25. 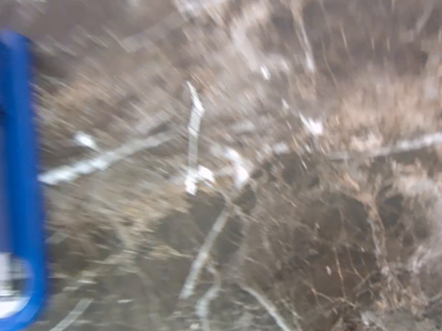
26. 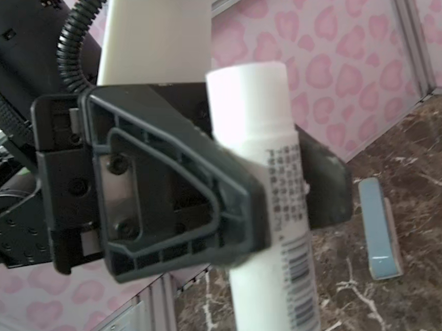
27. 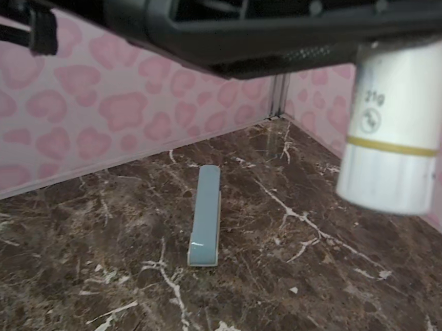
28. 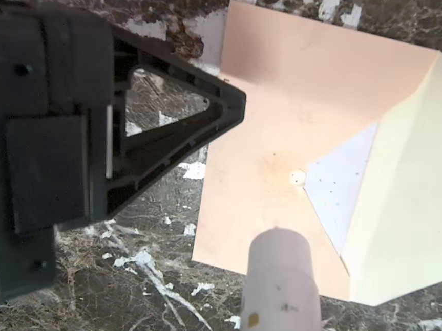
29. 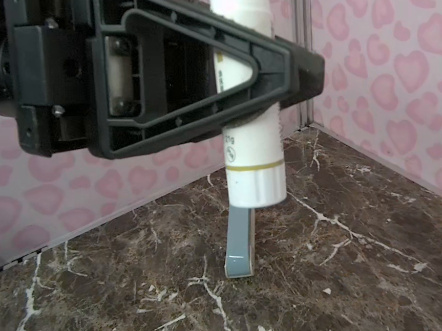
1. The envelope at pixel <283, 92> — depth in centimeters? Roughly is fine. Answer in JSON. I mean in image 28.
{"value_cm": 19}
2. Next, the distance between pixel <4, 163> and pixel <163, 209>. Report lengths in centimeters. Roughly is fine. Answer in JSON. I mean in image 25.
{"value_cm": 9}
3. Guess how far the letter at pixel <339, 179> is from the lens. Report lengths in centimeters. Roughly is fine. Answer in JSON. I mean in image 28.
{"value_cm": 20}
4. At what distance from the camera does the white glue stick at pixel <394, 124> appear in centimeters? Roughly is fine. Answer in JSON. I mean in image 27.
{"value_cm": 8}
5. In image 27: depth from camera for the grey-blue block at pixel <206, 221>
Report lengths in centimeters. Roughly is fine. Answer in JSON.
{"value_cm": 49}
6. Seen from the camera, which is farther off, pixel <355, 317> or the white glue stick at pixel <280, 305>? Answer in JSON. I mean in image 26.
{"value": "pixel <355, 317>"}
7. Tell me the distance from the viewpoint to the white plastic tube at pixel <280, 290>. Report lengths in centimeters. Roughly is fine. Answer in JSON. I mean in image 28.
{"value_cm": 10}
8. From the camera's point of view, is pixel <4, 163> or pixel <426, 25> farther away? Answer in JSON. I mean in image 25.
{"value": "pixel <4, 163>"}
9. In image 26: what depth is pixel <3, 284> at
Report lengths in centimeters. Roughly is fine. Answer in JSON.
{"value_cm": 72}
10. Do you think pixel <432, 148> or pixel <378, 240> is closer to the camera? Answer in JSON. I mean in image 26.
{"value": "pixel <378, 240>"}
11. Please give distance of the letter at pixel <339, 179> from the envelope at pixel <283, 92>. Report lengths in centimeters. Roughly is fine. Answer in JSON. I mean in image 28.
{"value_cm": 6}
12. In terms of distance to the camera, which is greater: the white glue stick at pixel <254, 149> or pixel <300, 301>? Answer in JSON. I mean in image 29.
{"value": "pixel <300, 301>"}
